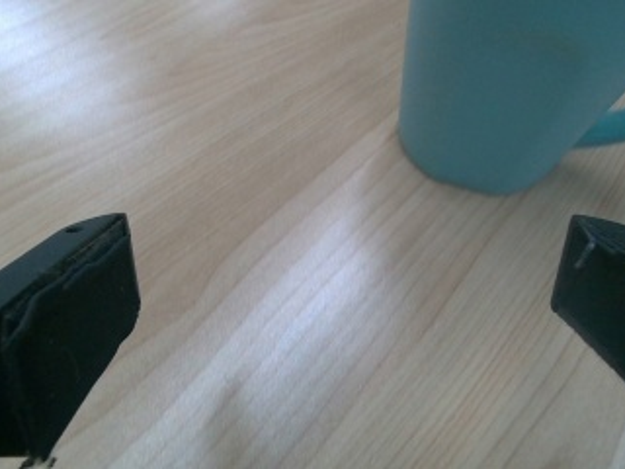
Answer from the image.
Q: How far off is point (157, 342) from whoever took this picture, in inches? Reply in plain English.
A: The camera sees point (157, 342) at a depth of 5.9in.
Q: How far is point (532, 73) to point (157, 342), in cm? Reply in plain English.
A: Straight-line distance, point (532, 73) to point (157, 342): 15.1cm.
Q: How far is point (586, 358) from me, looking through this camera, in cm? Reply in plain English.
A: Along the camera's viewing axis, point (586, 358) is 14.7cm out.
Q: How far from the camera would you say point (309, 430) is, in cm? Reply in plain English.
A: The z-distance from the camera to point (309, 430) is 13.5cm.
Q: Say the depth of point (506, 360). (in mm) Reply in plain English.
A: Point (506, 360) is at a depth of 147mm.
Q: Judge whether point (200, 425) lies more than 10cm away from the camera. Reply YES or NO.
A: YES
